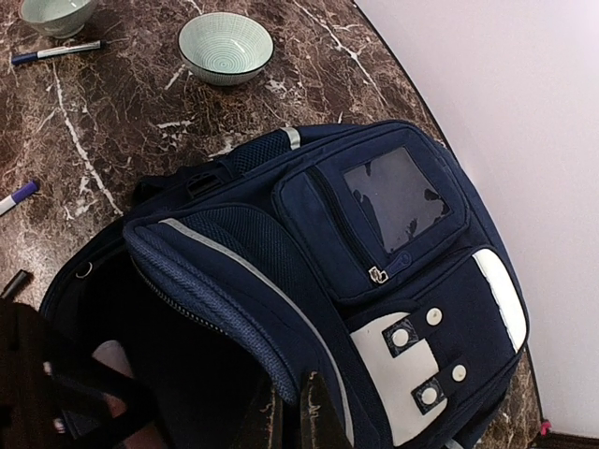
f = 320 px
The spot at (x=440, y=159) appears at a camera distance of 29.2 cm.
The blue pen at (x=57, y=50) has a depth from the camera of 30.3 cm.
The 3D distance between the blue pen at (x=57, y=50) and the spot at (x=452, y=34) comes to 57.1 cm.
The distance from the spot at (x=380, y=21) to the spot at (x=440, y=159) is 38.2 cm.
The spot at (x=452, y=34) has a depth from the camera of 39.5 cm.
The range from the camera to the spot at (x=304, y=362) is 8.4 cm.
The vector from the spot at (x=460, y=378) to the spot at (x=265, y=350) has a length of 24.3 cm.
